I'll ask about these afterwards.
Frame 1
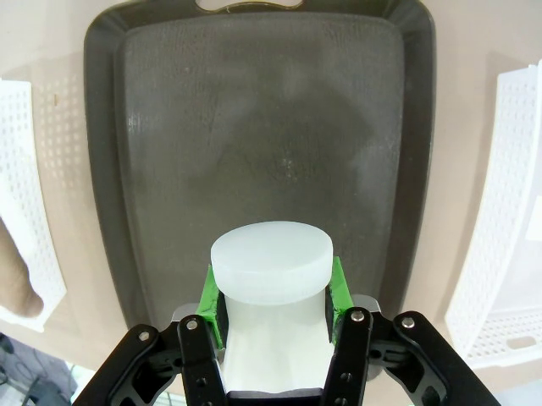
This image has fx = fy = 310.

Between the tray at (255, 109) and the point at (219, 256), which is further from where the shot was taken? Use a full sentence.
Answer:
Between the point at (219, 256) and the tray at (255, 109), the greater distance from the camera belongs to the tray at (255, 109).
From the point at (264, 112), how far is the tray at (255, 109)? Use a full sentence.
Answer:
Taking depth into account, the point at (264, 112) and the tray at (255, 109) are 0.3 in apart.
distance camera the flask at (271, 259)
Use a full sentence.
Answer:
The range from the camera to the flask at (271, 259) is 4.7 in.
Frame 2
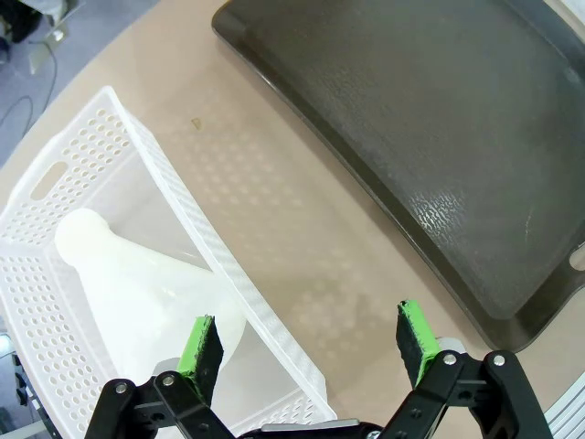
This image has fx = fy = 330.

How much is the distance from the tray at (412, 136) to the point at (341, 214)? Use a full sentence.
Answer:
The Euclidean distance from the tray at (412, 136) to the point at (341, 214) measures 3.3 in.
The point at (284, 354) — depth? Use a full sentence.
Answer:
Looking through the camera, the point at (284, 354) is about 7.0 in away.
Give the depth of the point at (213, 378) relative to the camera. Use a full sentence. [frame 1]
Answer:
From the lens, the point at (213, 378) is about 3.2 in away.
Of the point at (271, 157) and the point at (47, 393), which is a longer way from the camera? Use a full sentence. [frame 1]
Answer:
Between the point at (271, 157) and the point at (47, 393), the more distant from the lens is the point at (47, 393).
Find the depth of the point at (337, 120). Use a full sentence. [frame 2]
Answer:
The range from the camera to the point at (337, 120) is 10.0 in.
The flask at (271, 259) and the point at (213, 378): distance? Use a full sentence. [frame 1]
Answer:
A straight line from the flask at (271, 259) to the point at (213, 378) would be 2.1 in long.
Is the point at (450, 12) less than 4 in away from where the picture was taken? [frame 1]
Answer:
Nope
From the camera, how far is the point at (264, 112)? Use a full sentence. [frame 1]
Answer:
The point at (264, 112) is at a depth of 9.4 in.
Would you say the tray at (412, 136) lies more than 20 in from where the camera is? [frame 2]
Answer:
Nope
